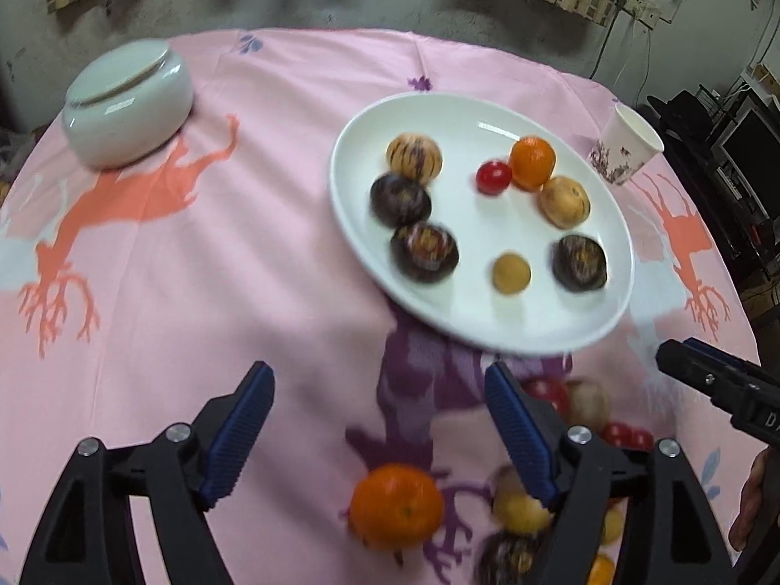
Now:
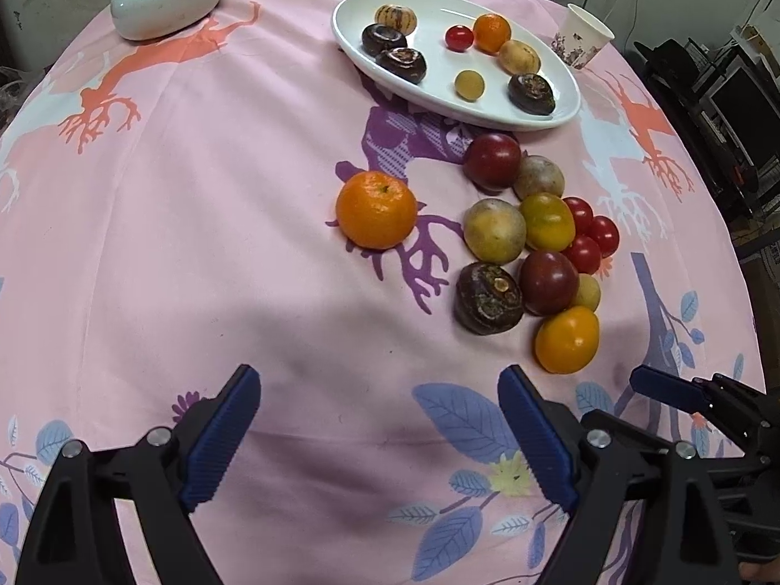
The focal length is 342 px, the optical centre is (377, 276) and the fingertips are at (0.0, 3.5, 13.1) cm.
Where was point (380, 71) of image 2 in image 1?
[398, 288]
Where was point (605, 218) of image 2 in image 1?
[644, 431]
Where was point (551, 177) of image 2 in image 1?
[595, 409]
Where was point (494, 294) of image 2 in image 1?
[515, 575]
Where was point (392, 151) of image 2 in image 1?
[414, 402]
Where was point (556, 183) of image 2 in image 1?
[600, 415]
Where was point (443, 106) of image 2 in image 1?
[481, 341]
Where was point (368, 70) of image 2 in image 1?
[383, 284]
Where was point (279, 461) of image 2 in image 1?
out of view
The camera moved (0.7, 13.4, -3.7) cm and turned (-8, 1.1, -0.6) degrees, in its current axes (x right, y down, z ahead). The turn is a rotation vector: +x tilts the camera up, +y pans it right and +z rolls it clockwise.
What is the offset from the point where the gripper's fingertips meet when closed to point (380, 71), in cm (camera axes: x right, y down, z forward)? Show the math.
In image 1: (398, 288)
Lens distortion: too large to triangulate
Estimated depth: about 21.7 cm
Right of the camera: about 0.2 cm
Down from the camera: about -14.8 cm
Offset = (right, down, depth) - fingertips = (0.2, -14.8, 21.7) - (0.0, 3.5, 13.1) = (0.2, -18.3, 8.6) cm
Is that point where the fingertips would close? no
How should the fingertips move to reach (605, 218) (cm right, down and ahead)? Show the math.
In image 1: (644, 431)
Lens distortion: too large to triangulate
Estimated depth: about 21.7 cm
Right of the camera: about 17.5 cm
Down from the camera: about -4.4 cm
Offset = (right, down, depth) - fingertips = (17.5, -4.4, 21.7) - (0.0, 3.5, 13.1) = (17.5, -7.9, 8.6) cm
Is that point where the fingertips would close? no
